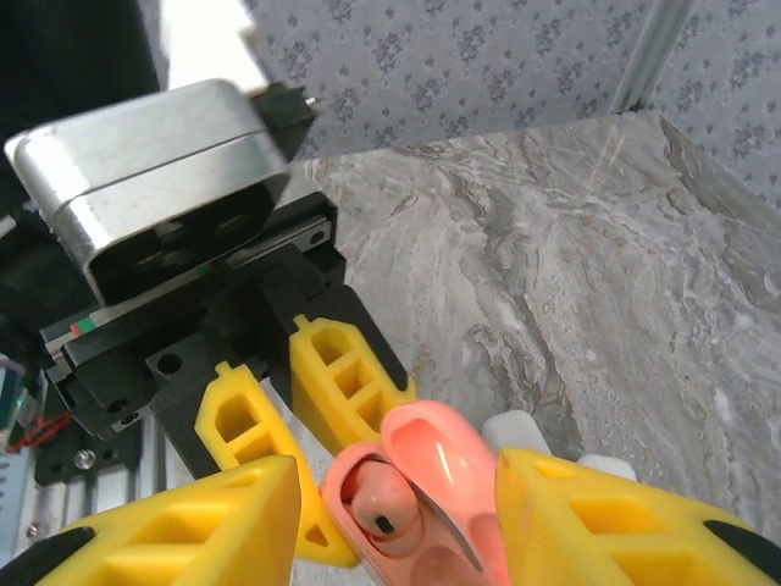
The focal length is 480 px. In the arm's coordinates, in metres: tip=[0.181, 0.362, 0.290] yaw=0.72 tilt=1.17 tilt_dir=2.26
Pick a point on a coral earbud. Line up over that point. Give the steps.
Coral earbud: pixel (386, 512)
Going straight down, the gripper lands at: (391, 515)
Offset right in the picture: about -0.002 m
Offset up in the picture: about 0.001 m
Picture right, in the arm's axes = (cos(yaw), sin(yaw)) = (cos(0.72), sin(0.72)) = (0.752, 0.659)
Picture up, in the arm's axes = (-sin(yaw), cos(yaw)) = (-0.659, 0.752)
Move = offset right * picture right + offset up * picture up = -0.002 * (0.752, 0.659) + 0.001 * (-0.659, 0.752) = (-0.002, -0.001) m
Goal = tip + move = (0.181, 0.362) + (-0.002, -0.001) = (0.179, 0.361) m
Length of the move = sqrt((-0.002)^2 + (-0.001)^2) = 0.002 m
Already lined up (within 0.02 m)? 0.002 < 0.02, so yes
